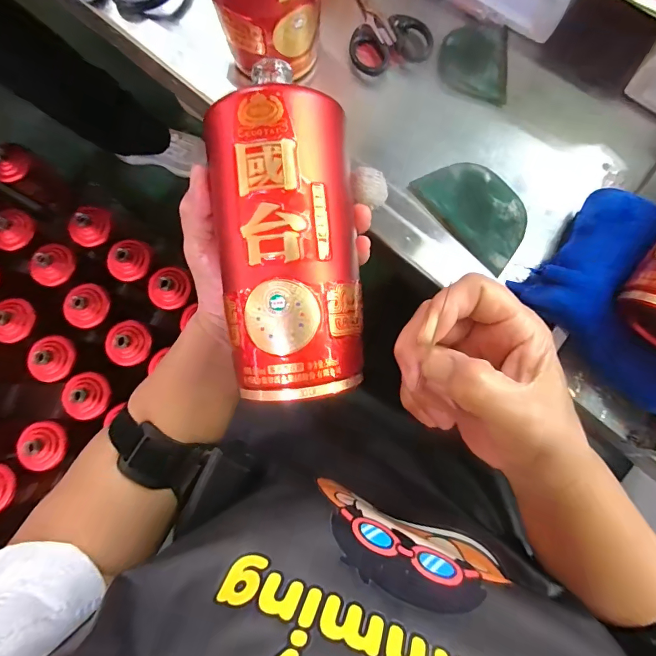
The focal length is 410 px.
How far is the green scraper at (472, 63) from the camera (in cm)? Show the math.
Opposite edges: (474, 21), (475, 99)
Physical span ~ 6.9 cm
Span in pixels = sqrt((475 - 474)**2 + (99 - 21)**2) = 78 px
Distance = focal length * physical span / span in pixels = 410 * 6.9 / 78 = 36.3 cm
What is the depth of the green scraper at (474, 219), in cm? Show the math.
Opposite edges: (411, 181), (502, 271)
Physical span ~ 10.0 cm
Span in pixels = sqrt((502 - 411)**2 + (271 - 181)**2) = 128 px
Distance = focal length * physical span / span in pixels = 410 * 10.0 / 128 = 32.0 cm
